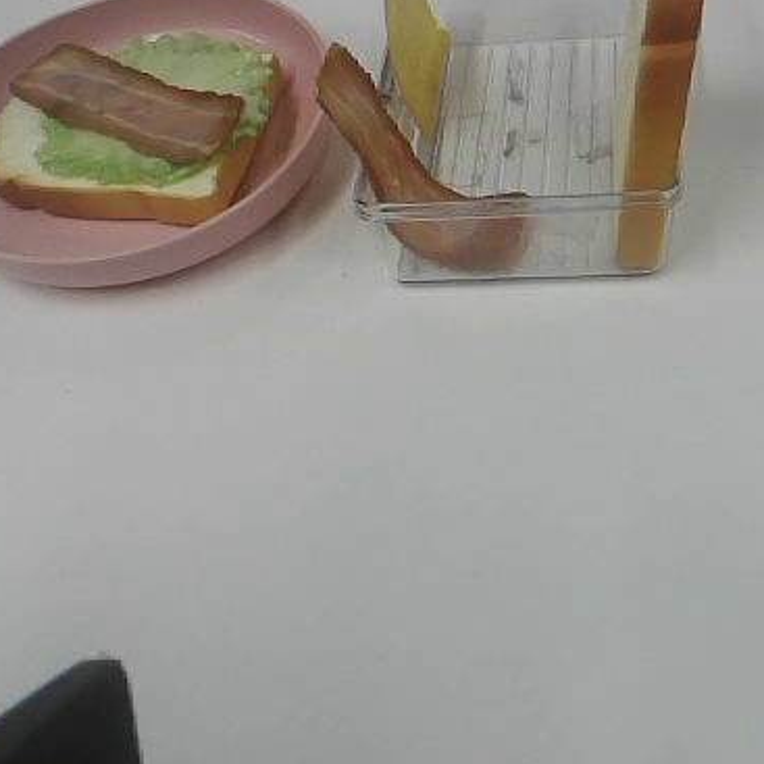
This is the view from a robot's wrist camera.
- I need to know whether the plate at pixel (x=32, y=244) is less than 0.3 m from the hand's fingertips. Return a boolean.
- False
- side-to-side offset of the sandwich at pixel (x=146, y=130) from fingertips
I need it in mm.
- 160 mm to the left.
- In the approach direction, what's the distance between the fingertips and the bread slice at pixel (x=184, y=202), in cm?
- 38.0 cm.
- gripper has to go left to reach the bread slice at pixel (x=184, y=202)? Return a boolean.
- True
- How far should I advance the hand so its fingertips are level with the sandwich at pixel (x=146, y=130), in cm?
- 41.3 cm.
